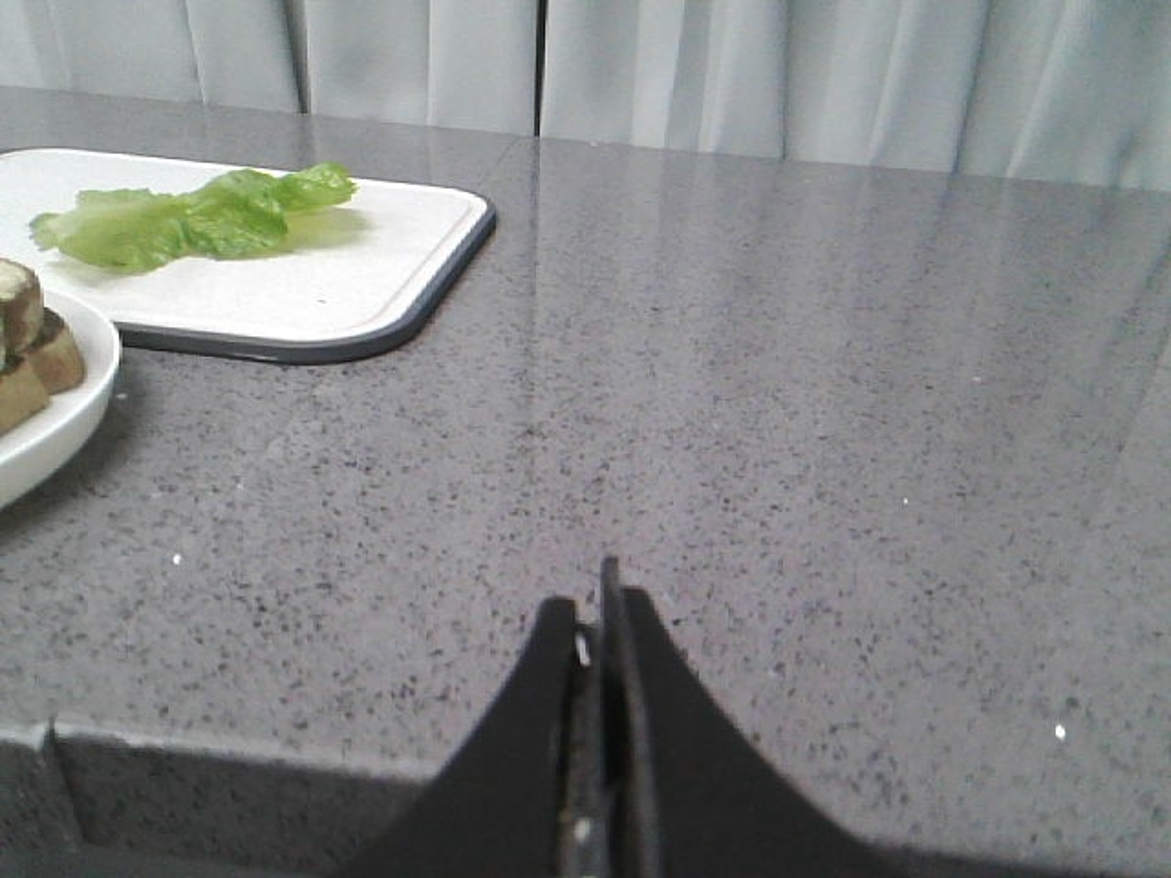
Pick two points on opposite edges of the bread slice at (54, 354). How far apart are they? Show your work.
Actual size ≈ 2.0 cm
Edge pixels: (40, 334), (77, 385)
Size in the image = √((77 - 40)² + (385 - 334)²) = 63 px
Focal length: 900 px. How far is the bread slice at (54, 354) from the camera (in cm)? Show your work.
Depth = focal length × actual size / size in the image = 900 × 2.0 / 63 = 28.6 cm
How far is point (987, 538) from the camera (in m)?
0.278
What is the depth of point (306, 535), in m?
0.257
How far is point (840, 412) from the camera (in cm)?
34.5
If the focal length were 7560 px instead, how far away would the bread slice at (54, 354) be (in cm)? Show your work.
Depth = focal length × actual size / size in the image = 7560 × 2.0 / 63 = 240.0 cm
